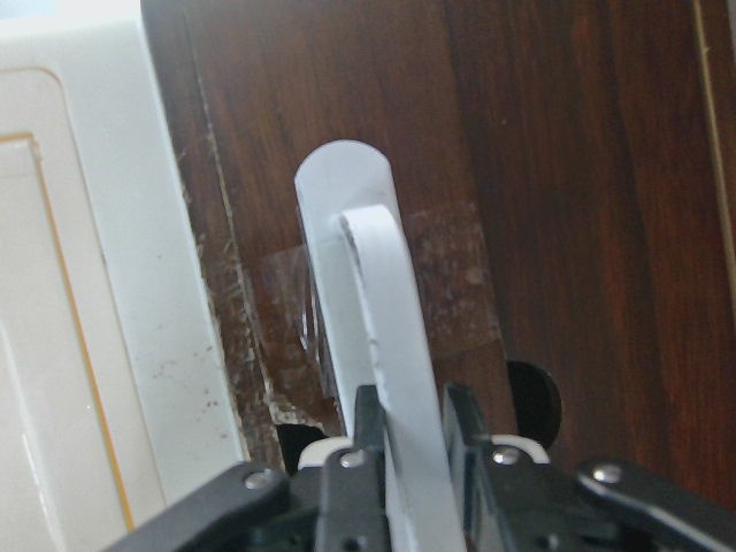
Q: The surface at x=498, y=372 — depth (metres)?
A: 0.190
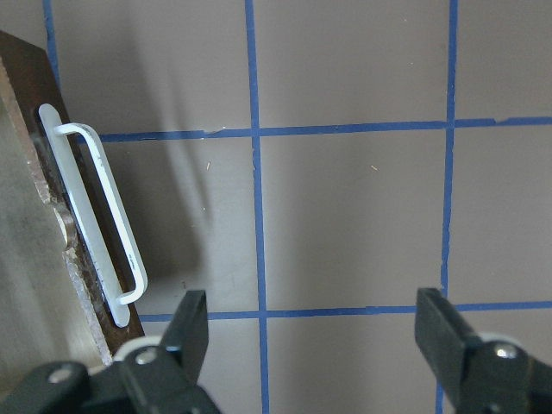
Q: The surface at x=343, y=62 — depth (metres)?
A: 0.477
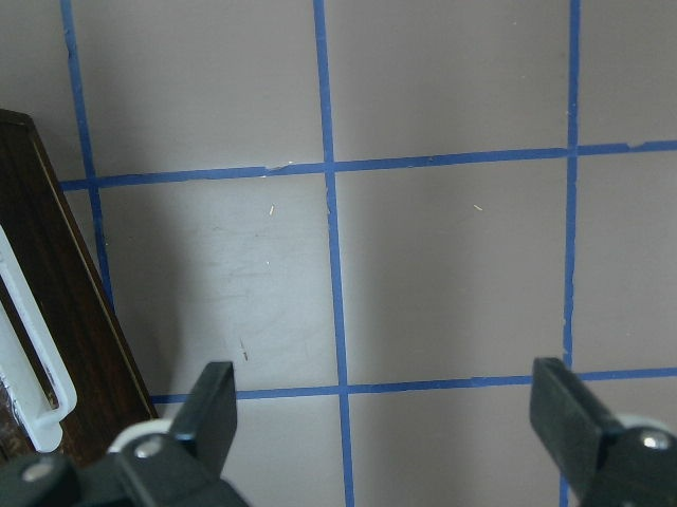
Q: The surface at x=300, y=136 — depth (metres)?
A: 0.479
